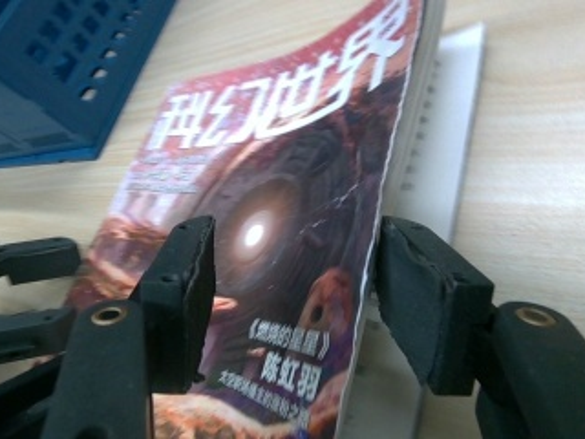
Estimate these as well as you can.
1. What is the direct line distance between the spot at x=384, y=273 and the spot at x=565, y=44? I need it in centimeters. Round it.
12
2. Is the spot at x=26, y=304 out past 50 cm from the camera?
no
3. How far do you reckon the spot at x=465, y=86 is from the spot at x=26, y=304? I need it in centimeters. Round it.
27
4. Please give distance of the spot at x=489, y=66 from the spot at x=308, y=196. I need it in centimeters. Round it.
9
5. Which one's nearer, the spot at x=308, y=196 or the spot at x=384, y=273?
spot at x=384, y=273
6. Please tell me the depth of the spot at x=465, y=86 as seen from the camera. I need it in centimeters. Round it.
16
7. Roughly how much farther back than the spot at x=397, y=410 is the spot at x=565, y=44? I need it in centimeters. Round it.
3
